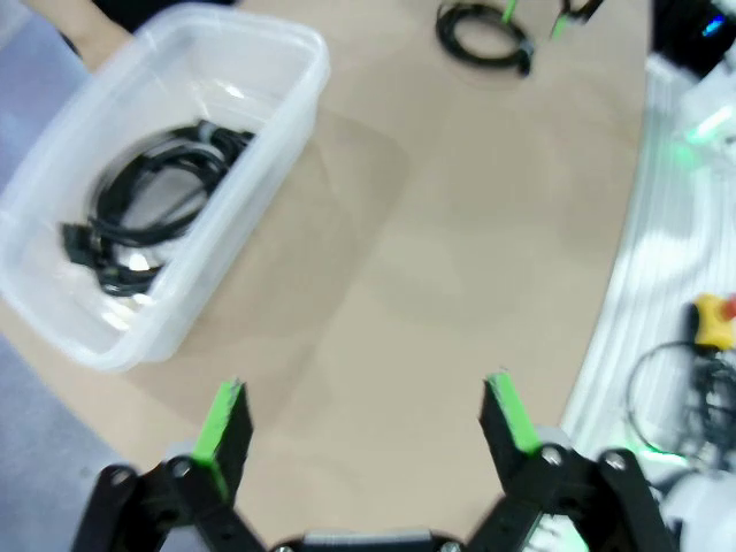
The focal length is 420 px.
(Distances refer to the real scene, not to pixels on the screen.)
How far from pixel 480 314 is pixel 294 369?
176 millimetres

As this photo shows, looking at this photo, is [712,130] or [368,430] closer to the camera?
[368,430]

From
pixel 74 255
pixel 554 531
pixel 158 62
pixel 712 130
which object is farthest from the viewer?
pixel 712 130

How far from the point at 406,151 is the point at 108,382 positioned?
38.4 centimetres

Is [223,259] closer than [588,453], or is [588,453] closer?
[223,259]

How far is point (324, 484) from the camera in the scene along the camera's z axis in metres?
0.328

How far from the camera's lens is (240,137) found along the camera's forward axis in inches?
13.69

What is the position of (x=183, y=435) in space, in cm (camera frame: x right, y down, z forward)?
(-16.5, 13.6, 33.3)

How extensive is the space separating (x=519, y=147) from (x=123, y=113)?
0.435 metres

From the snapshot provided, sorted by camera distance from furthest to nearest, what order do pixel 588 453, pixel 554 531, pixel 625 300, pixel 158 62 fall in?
pixel 625 300, pixel 588 453, pixel 554 531, pixel 158 62

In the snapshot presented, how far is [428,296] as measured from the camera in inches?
14.96

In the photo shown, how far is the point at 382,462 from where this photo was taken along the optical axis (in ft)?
1.101

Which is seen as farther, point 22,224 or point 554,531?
point 554,531

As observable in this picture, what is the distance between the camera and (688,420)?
0.475 metres

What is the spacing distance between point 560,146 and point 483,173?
0.116 meters

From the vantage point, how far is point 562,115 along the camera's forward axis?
45.6 centimetres

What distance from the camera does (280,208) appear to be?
15.75 inches

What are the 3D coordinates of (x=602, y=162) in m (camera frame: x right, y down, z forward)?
(0.286, -0.147, 0.438)

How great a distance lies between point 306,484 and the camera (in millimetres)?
327

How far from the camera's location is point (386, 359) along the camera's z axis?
362 millimetres

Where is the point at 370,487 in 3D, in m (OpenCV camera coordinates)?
(0.003, 0.174, 0.329)

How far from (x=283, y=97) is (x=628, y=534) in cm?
45.7

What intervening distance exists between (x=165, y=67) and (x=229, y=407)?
1.359ft
